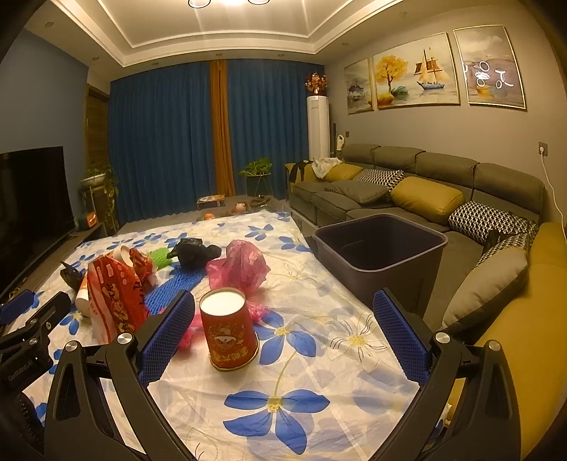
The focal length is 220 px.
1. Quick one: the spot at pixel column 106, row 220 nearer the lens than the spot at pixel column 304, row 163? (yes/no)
yes
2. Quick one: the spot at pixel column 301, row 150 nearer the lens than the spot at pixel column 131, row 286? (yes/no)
no
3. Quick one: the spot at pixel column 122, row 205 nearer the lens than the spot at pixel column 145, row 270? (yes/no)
no
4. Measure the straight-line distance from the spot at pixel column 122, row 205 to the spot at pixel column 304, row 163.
2.91 metres
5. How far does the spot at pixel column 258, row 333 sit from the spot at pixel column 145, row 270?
0.24 metres
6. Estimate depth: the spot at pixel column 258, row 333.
0.28 metres
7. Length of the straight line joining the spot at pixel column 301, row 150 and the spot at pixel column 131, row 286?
3.57 metres
